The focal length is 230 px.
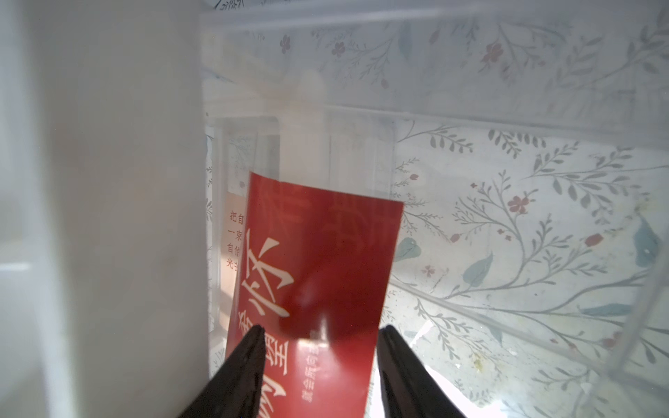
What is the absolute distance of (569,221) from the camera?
0.169 metres

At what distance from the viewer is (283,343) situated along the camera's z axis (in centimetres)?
11.0

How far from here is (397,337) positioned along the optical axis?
0.085 m

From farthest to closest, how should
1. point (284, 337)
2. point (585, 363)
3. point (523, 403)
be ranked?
point (523, 403) → point (585, 363) → point (284, 337)

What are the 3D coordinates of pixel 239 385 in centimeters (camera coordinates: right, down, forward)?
(-2.5, 4.9, 6.8)

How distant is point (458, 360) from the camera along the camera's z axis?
213mm

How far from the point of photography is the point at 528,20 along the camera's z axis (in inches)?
6.72

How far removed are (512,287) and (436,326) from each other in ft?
0.235

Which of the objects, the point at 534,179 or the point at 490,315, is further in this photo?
the point at 490,315

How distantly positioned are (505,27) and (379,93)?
101mm

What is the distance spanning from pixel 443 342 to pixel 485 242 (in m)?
0.096

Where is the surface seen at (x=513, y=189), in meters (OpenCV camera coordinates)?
(0.149, -0.012, 0.183)

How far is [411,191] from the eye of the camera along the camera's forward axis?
22.2 cm

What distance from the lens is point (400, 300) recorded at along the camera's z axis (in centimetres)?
23.5

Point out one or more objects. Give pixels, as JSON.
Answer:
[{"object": "red postcard", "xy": [319, 272]}]

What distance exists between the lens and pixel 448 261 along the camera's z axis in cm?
21.1

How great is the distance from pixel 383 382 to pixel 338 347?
2.3cm

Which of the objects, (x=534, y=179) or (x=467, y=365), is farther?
(x=467, y=365)
